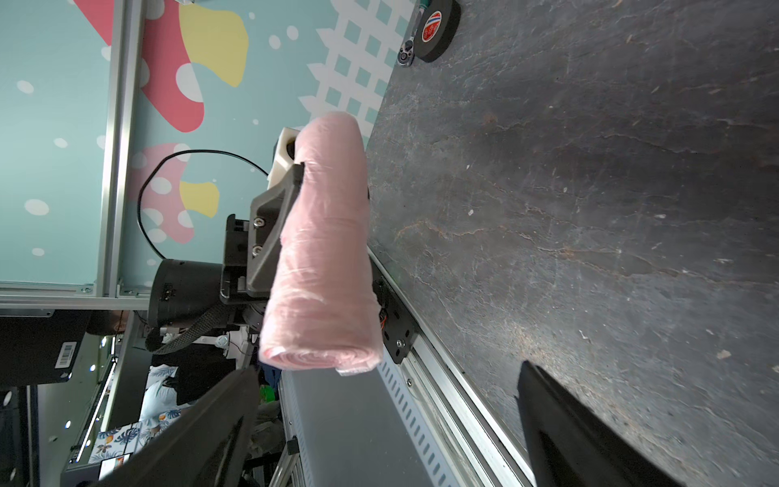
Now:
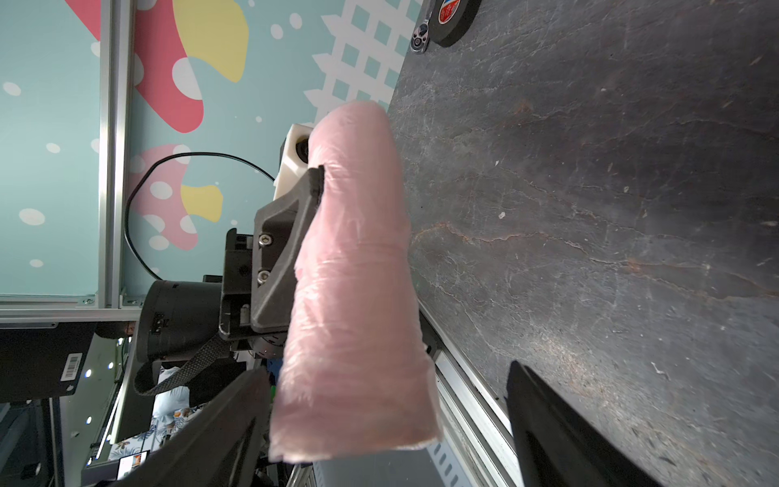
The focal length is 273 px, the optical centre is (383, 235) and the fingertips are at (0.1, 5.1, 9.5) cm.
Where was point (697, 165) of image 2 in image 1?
[614, 170]
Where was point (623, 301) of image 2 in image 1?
[561, 282]
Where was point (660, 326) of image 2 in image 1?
[586, 300]
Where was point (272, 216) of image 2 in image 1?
[265, 202]
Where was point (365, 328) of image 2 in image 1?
[326, 272]
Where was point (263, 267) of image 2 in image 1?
[257, 243]
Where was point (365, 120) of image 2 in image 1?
[338, 128]
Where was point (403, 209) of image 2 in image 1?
[363, 196]
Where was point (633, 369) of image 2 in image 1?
[566, 337]
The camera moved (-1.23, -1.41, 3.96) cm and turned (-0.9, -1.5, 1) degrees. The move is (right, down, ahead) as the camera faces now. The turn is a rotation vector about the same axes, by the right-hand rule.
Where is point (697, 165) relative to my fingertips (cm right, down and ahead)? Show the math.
Match in image 1: (614, 170)
Lens distortion: small
With the camera's turn undone = (614, 170) rotated by (0.9, 1.5, -1) degrees = (626, 160)
Disparity in x = 626 - 697 = -71 px
Pixels from centre = 626 - 383 = 243 px
Depth = (focal length * move right - pixels from centre * move ahead) / disparity = (273 * (-1.23) - 243 * 3.96) / (-71) = (-335.79 - 962.28) / (-71) = -1298.07 / (-71) = 18.3 cm
Right of the camera: about 21.1 cm
Down from the camera: about -4.4 cm
Offset = (right, down, depth) - fingertips = (21.1, -4.4, 18.3) - (0.1, 5.1, 9.5) = (21.0, -9.5, 8.8) cm
Is that point where the fingertips would close? no
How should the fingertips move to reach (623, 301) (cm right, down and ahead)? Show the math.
Match in image 1: (561, 282)
Lens distortion: small
With the camera's turn undone = (561, 282) rotated by (0.9, 1.5, -1) degrees = (572, 275)
Disparity in x = 572 - 623 = -51 px
Pixels from centre = 572 - 383 = 189 px
Depth = (focal length * move right - pixels from centre * move ahead) / disparity = (273 * (-1.23) - 189 * 3.96) / (-51) = (-335.79 - 748.44) / (-51) = -1084.23 / (-51) = 21.3 cm
Right of the camera: about 18.8 cm
Down from the camera: about 4.8 cm
Offset = (right, down, depth) - fingertips = (18.8, 4.8, 21.3) - (0.1, 5.1, 9.5) = (18.7, -0.3, 11.8) cm
Is that point where the fingertips would close? no
